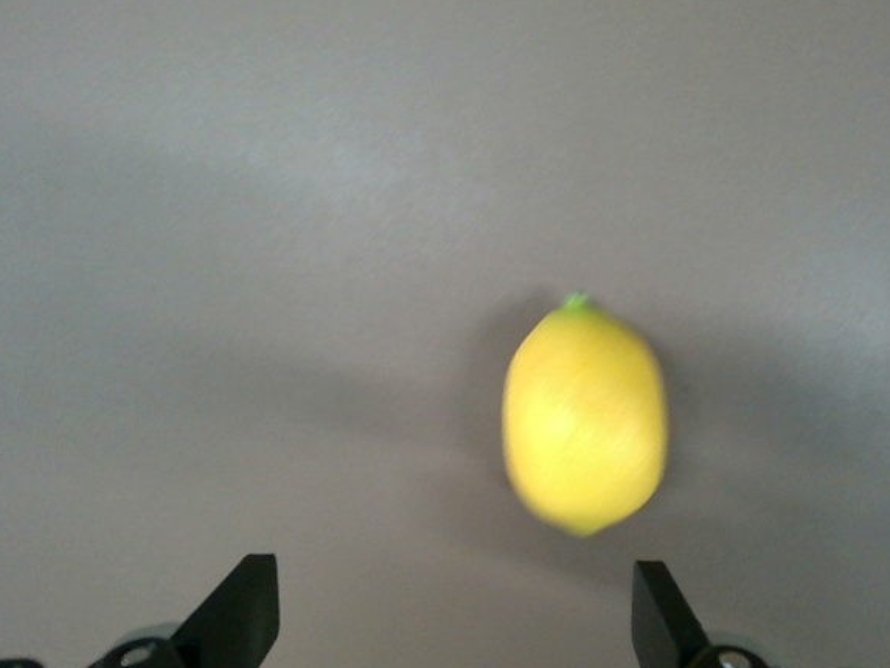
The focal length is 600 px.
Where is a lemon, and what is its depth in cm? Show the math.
Location: (584, 393)
Endpoints: (502, 414), (667, 414)
Span in the image = 667 − 502 = 165 px
Real span ≈ 6.3 cm
Distance = focal length × real span / span in the image = 600 × 6.3 / 165 = 22.9 cm
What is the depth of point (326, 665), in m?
0.298
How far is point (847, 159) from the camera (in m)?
0.245
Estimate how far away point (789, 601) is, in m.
0.273
